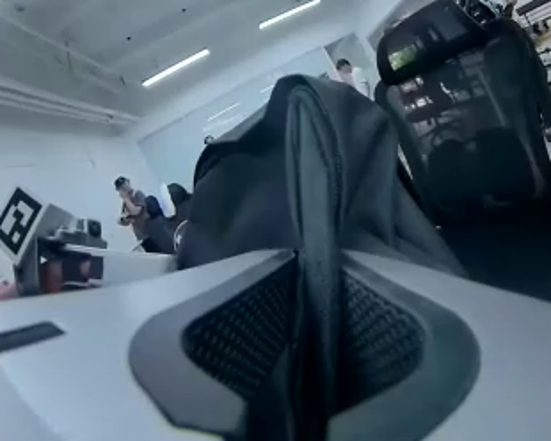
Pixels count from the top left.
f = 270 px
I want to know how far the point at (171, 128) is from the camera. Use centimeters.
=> 474.7
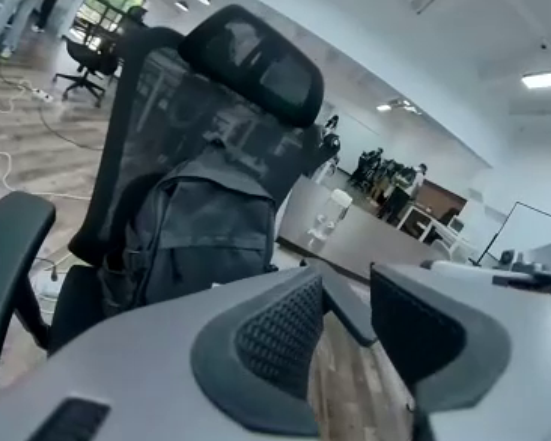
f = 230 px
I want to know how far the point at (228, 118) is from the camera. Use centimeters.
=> 50.2
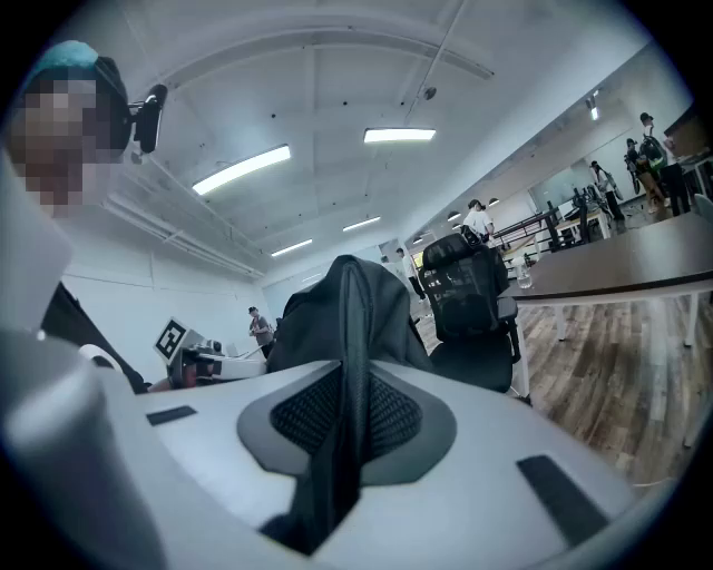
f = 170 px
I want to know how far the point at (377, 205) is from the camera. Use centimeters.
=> 504.3
